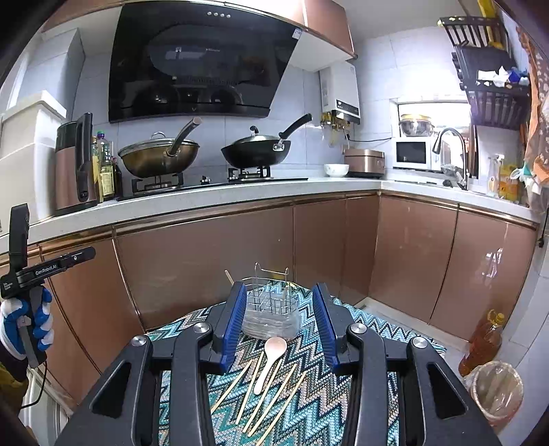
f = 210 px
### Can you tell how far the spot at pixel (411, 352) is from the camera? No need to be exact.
0.06 m

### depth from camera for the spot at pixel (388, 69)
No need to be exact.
1.18 m

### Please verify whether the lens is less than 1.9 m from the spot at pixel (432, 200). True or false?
true

